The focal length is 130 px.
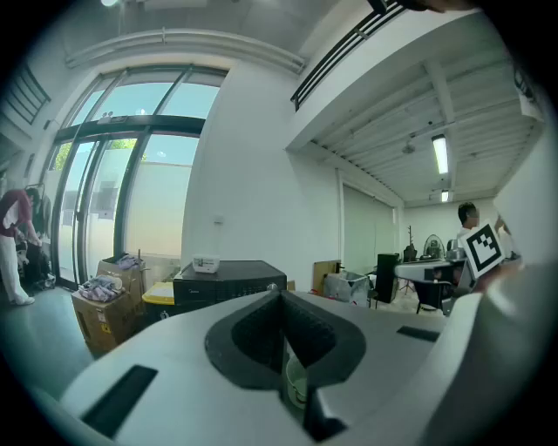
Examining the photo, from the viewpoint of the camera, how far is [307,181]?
6.247ft

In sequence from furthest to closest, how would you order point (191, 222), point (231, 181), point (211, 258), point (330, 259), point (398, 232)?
point (398, 232) > point (330, 259) > point (231, 181) > point (191, 222) > point (211, 258)

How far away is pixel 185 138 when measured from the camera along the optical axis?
1.499 m

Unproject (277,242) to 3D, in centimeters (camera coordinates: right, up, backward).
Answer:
(1.2, -21.2, -164.1)

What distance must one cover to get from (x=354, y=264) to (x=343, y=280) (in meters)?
1.201

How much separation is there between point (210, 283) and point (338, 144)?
245.5 centimetres

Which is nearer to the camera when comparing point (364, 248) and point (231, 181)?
point (231, 181)

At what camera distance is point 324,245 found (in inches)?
77.80

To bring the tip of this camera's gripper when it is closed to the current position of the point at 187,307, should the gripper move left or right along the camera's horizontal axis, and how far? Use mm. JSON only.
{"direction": "left", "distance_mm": 427}

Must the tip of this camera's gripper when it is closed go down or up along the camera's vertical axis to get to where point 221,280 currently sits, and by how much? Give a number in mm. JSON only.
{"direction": "down", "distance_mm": 209}

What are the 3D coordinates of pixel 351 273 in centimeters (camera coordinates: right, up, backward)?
(125.1, -79.0, -194.5)

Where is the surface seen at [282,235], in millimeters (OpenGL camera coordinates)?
(68, -126, -1673)

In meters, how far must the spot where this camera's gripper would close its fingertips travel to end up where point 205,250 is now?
1.420

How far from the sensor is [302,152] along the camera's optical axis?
6.134 feet

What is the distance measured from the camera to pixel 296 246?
1.758 m

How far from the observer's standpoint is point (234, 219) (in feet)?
4.705

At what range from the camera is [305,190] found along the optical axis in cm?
187.8

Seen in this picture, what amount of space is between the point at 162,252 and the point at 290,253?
167.3 centimetres

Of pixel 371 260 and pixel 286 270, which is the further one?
pixel 371 260

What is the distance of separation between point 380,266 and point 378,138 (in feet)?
7.879

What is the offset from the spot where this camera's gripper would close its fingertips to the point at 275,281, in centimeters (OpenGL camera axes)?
(-1.7, -25.1, -57.0)

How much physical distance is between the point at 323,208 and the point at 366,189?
1700 mm

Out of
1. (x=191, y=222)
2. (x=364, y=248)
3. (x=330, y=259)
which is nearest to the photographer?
(x=191, y=222)

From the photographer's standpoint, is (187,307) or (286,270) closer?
(187,307)

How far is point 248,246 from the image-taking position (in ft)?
4.867

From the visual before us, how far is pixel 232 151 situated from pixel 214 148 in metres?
0.214

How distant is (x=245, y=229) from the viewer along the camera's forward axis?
1481 millimetres
